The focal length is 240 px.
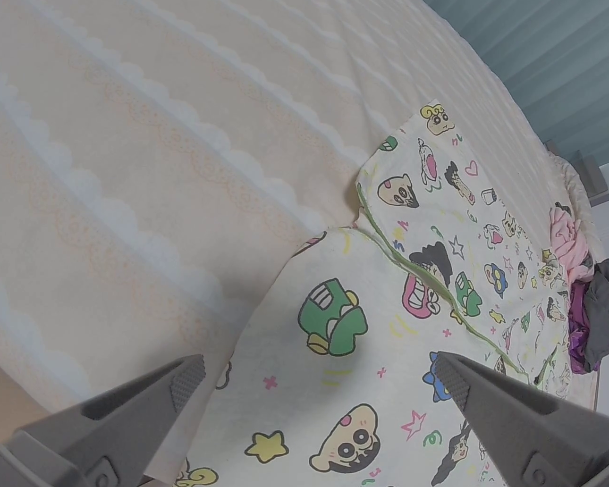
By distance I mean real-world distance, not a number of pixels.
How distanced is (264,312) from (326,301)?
0.126 feet

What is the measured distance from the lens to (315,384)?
0.128 meters

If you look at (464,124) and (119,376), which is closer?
(119,376)

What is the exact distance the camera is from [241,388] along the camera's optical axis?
11.4cm

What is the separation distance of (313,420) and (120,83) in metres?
0.251

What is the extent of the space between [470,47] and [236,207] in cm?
124.9

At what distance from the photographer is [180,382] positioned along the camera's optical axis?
79 millimetres

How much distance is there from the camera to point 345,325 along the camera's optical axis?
147mm

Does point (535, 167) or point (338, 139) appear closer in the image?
point (338, 139)

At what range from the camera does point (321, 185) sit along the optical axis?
0.176 meters

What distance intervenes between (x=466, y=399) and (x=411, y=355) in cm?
10.6

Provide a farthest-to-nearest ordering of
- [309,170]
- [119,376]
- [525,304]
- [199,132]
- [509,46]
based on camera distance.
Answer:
[509,46] > [525,304] > [309,170] > [199,132] > [119,376]

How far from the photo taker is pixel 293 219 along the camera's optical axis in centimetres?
15.9

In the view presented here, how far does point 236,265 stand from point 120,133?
0.110 meters

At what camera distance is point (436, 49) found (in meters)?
0.441

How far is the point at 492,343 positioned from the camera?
0.201m

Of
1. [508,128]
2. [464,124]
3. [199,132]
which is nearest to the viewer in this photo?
[199,132]

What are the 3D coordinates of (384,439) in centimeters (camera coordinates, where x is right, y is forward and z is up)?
(5.3, 13.3, -13.3)

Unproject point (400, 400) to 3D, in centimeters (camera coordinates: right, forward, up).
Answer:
(6.5, 14.5, -11.0)

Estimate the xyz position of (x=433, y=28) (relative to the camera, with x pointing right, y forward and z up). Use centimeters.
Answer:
(38.4, 52.7, 65.7)

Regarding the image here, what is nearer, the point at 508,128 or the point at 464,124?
the point at 464,124

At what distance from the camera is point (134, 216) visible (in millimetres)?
117

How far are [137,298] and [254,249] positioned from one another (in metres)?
0.068
